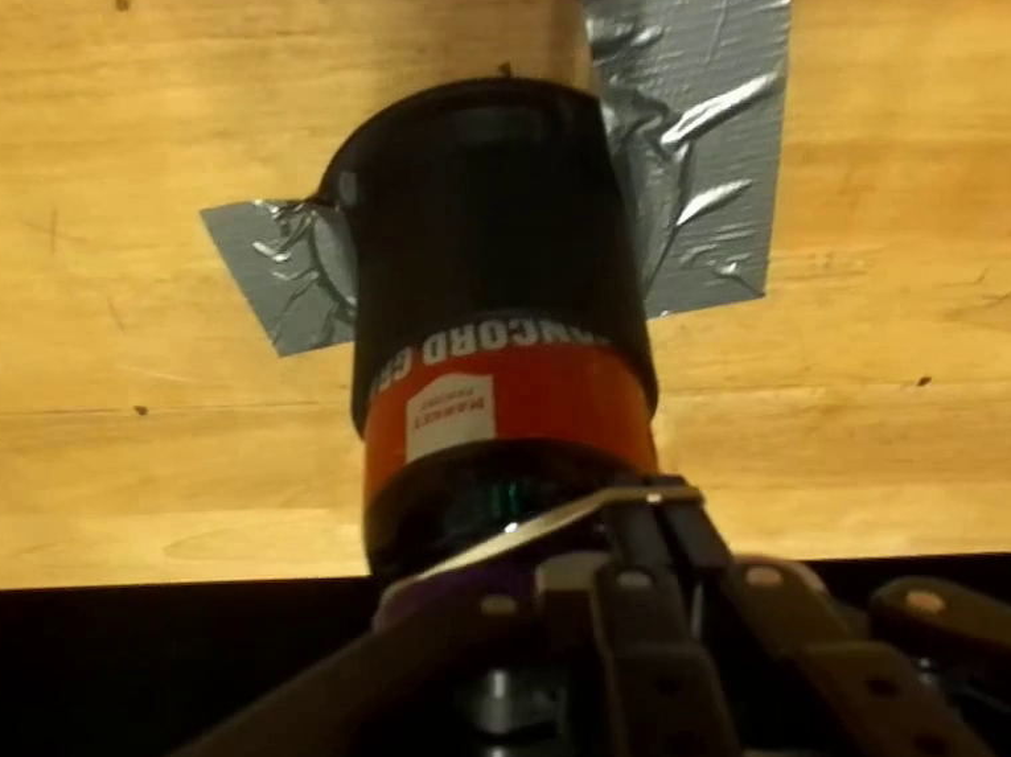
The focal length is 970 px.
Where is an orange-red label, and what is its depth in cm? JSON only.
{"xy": [516, 377], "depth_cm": 20.9}
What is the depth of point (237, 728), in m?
0.097
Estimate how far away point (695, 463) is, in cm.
40.9
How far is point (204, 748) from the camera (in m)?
0.094
